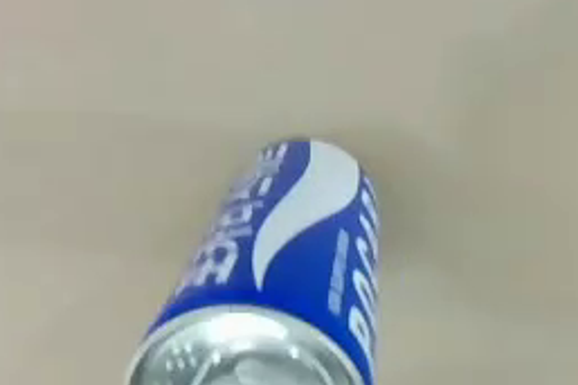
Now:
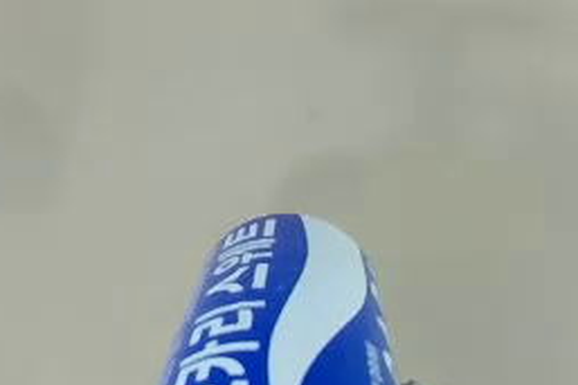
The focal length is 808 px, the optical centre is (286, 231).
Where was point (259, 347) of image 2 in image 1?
moved
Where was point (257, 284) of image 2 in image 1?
moved
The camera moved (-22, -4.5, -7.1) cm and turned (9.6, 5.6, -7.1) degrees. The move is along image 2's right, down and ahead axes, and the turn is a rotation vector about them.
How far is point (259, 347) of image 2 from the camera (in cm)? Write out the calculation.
Match in image 1: it moved, so can't triangulate
Depth ~ 14.3 cm
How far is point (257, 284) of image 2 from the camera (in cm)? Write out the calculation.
Match in image 1: it moved, so can't triangulate
Depth ~ 17.1 cm
